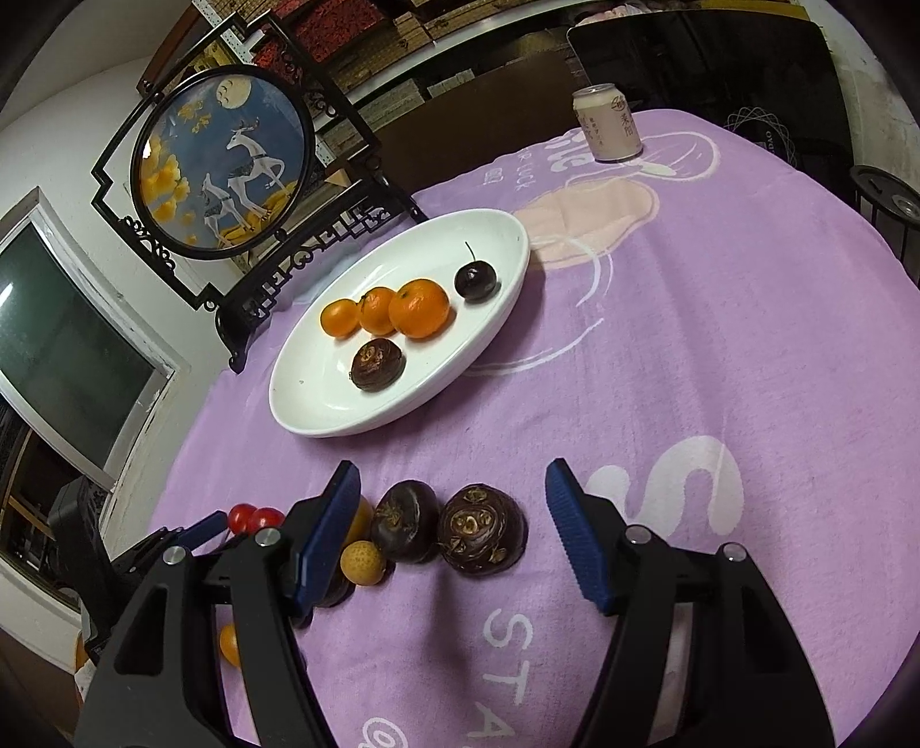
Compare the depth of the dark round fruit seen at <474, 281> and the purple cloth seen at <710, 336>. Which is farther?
dark round fruit

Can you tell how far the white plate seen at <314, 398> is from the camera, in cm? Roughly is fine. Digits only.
29

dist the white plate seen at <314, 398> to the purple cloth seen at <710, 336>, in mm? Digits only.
291

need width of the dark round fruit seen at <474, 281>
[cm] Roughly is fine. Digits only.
3

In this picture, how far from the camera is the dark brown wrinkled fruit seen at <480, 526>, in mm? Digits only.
137

